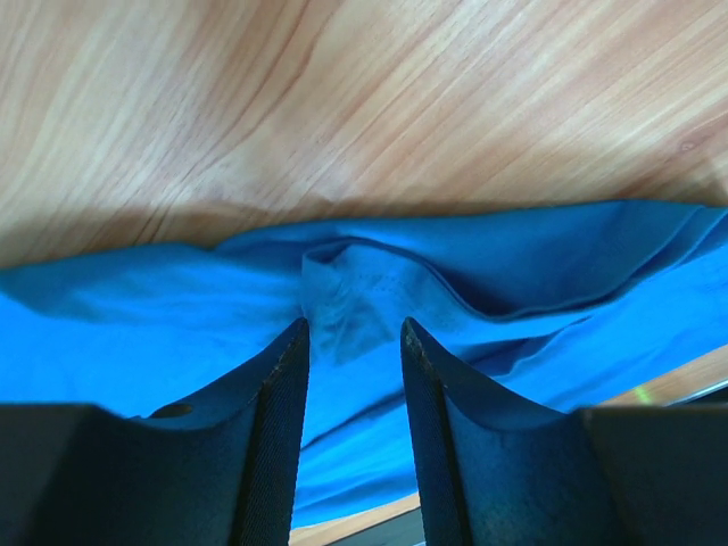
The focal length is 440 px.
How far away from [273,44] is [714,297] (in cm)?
23.3

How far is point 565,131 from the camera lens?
13.6 cm

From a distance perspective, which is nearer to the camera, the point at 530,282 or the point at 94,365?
the point at 530,282

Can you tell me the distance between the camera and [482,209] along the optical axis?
0.156 m

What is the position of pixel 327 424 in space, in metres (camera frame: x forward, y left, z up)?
(0.262, 0.019, -0.092)

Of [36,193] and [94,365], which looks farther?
[94,365]

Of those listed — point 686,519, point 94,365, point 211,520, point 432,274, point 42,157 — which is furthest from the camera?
point 94,365

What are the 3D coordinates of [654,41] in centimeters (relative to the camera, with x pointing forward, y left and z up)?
(11.9, -8.1, 6.3)

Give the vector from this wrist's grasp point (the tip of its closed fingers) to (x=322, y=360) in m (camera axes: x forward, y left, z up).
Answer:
(0.031, 0.014, -0.016)

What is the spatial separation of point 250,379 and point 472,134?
0.094 meters

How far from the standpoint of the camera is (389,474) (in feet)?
1.107

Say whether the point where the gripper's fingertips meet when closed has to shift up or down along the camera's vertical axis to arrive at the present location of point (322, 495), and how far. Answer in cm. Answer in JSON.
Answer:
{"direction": "down", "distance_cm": 15.2}

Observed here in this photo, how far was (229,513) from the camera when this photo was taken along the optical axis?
6.5 cm

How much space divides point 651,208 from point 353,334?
11.8 cm

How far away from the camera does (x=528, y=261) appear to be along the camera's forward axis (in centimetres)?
15.4

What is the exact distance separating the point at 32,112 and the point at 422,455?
12.9 centimetres

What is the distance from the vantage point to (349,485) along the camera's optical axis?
336 millimetres

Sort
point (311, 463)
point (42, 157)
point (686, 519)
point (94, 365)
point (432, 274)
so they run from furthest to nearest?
point (311, 463) > point (94, 365) > point (432, 274) > point (42, 157) > point (686, 519)

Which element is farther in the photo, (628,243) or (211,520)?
(628,243)

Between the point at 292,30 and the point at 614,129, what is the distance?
10.4 centimetres

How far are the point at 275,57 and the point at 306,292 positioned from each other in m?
0.076

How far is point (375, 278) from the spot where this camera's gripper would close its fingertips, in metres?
0.021

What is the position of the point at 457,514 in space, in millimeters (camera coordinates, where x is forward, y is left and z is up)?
(69, -16, -39)

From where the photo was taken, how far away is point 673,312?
0.220 metres

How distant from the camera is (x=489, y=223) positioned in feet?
0.495

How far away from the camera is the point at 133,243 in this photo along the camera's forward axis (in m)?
0.143

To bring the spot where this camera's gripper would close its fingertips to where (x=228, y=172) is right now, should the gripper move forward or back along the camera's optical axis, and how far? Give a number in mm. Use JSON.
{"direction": "back", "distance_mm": 20}
